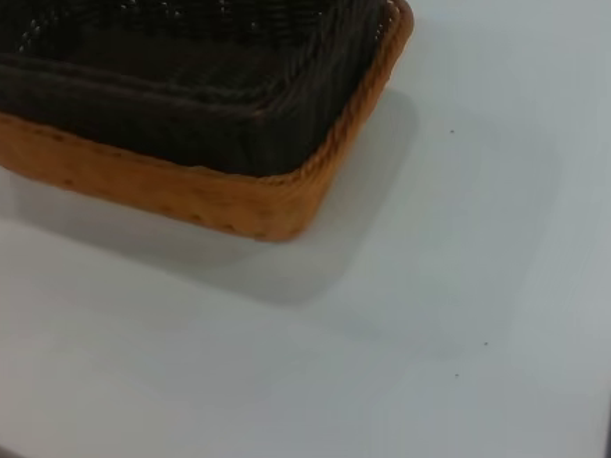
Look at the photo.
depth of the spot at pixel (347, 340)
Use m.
about 0.47m

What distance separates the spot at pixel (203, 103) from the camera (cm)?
about 42cm

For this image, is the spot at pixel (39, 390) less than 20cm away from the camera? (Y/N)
N

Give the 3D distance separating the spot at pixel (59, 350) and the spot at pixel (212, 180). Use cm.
about 13cm

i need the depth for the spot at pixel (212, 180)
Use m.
about 0.46m

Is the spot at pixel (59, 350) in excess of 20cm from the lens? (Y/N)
Y

